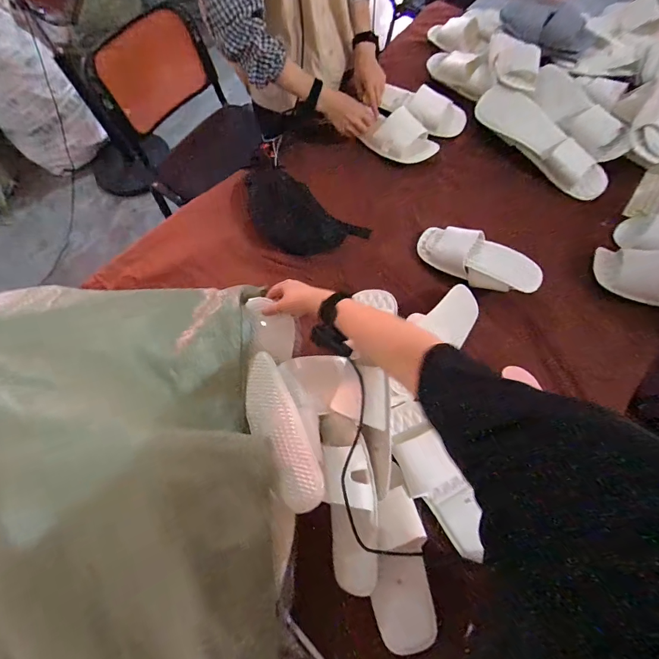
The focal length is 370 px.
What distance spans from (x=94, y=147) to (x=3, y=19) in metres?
0.567

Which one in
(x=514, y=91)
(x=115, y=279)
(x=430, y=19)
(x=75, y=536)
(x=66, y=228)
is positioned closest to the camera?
(x=75, y=536)

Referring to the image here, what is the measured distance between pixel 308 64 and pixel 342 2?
0.167 meters

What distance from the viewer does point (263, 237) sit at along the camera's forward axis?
0.861 metres

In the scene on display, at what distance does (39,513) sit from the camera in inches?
16.18

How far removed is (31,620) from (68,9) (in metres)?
1.857

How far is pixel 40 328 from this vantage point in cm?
50.1

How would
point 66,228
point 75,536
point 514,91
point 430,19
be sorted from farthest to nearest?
point 66,228
point 430,19
point 514,91
point 75,536

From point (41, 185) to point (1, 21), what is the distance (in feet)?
2.208

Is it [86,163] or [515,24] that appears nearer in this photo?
[515,24]

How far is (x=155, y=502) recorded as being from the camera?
1.519ft

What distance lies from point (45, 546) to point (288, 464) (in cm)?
29.5

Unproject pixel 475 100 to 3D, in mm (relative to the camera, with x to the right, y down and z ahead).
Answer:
(383, -601, 963)

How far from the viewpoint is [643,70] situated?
3.028 ft

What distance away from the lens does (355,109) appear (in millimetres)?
877

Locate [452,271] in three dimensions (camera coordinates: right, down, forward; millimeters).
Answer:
(255, -120, 759)

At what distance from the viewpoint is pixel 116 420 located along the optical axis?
1.557 feet

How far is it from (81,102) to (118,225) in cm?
57.0

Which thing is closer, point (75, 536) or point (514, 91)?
point (75, 536)

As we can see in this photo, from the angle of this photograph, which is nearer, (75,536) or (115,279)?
(75,536)

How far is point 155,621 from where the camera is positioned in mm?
437

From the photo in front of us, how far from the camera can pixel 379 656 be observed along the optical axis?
55.8 centimetres

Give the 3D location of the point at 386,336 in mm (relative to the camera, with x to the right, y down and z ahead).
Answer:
(69, 8, 449)
